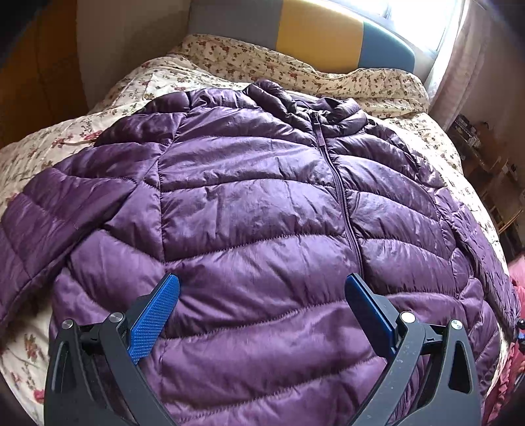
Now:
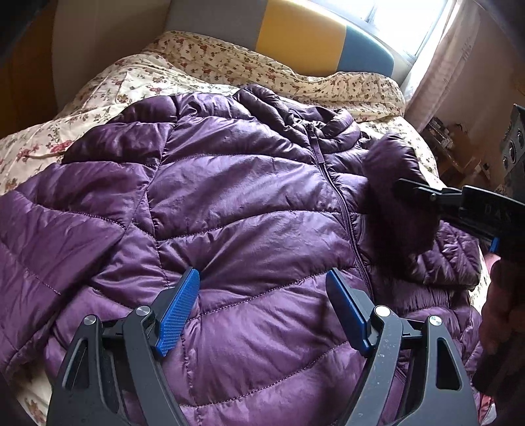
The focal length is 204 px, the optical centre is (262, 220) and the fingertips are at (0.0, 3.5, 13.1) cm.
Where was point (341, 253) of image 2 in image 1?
[329, 219]
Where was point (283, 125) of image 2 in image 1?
[285, 112]
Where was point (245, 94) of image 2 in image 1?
[253, 88]
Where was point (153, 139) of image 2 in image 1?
[168, 124]
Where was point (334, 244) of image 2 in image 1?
[322, 210]
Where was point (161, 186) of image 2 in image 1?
[170, 156]
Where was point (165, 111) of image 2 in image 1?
[180, 104]
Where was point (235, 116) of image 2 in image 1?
[241, 106]
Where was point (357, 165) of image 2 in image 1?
[360, 149]
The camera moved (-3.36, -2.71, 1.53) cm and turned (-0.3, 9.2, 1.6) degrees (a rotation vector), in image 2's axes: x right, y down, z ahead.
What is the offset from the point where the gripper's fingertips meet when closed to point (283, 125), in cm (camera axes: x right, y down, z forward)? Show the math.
In image 1: (285, 112)
Lens distortion: noticeable, but triangulation still works here
Without the rotation = (285, 112) rotated by (0.3, -9.2, -1.6) degrees = (249, 111)
Parallax in x = 249 - 283 = -34 px
Pixels from centre = 249 - 262 = -13 px
Depth = (focal length · move right - pixels from centre · move ahead) / parallax = (204 · (-3.36) - (-13) · 1.53) / (-34) = (-685.44 - (-19.89)) / (-34) = -665.55 / (-34) = 19.6 cm
Right of the camera ≈ 2.2 cm
Down from the camera ≈ -10.0 cm
Offset = (right, down, depth) - fingertips = (2.2, -10.0, 19.6) - (0.0, 3.5, 13.1) = (2.2, -13.5, 6.5) cm
Would the fingertips close on that exact spot? no
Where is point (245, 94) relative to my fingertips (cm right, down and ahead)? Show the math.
In image 1: (253, 88)
Lens distortion: noticeable, but triangulation still works here
Without the rotation = (253, 88) rotated by (0.3, -9.2, -1.6) degrees = (216, 84)
Parallax in x = 216 - 245 = -29 px
Pixels from centre = 216 - 262 = -46 px
Depth = (focal length · move right - pixels from centre · move ahead) / parallax = (204 · (-3.36) - (-46) · 1.53) / (-29) = (-685.44 - (-70.38)) / (-29) = -615.06 / (-29) = 21.2 cm
Right of the camera ≈ -2.0 cm
Down from the camera ≈ -15.3 cm
Offset = (right, down, depth) - fingertips = (-2.0, -15.3, 21.2) - (0.0, 3.5, 13.1) = (-2.0, -18.8, 8.1) cm
Would the fingertips close on that exact spot? no
